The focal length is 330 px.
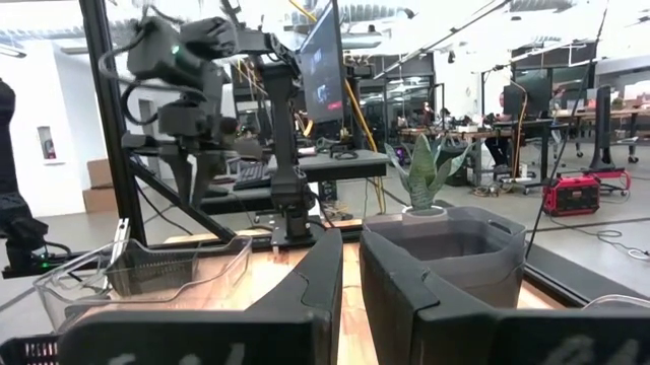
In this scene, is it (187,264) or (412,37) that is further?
(412,37)

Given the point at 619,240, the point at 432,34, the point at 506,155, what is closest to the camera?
the point at 619,240

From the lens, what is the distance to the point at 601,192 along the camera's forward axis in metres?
3.744

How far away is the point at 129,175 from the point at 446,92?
5420mm

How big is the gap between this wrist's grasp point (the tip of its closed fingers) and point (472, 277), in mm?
368

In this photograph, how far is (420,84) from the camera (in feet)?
17.329

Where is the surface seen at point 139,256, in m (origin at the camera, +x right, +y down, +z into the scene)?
(-0.402, 0.158, 0.717)

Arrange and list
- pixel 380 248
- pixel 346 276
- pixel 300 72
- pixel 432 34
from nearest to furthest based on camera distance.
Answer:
pixel 380 248, pixel 346 276, pixel 300 72, pixel 432 34

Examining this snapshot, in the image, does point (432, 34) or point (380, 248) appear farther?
point (432, 34)

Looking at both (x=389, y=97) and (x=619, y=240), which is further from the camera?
(x=389, y=97)

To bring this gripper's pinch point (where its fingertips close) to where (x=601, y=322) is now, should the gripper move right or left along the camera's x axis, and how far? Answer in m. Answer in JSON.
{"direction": "right", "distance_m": 0.020}

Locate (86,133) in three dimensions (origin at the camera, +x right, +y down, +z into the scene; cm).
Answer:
(-353.5, -76.2, 488.6)

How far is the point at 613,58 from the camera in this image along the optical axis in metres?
4.711

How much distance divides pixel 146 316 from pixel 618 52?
258.24 inches

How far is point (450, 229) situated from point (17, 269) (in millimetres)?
917

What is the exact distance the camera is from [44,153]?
4566 mm

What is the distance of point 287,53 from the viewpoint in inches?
27.50

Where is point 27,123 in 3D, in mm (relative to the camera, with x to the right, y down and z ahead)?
(-4053, -839, 4480)

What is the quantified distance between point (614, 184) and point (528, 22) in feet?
9.036

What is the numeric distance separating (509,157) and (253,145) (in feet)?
13.947

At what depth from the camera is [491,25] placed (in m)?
5.036

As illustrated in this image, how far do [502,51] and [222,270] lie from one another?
583.4 cm

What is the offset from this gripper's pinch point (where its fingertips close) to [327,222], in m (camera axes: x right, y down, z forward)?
(0.002, 0.081, 0.741)

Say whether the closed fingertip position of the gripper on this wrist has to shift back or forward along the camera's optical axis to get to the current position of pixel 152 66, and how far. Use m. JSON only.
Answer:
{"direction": "forward", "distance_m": 0.283}

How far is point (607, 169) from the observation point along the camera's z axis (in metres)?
3.553

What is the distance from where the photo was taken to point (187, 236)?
0.864 m

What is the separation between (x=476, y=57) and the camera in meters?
5.171
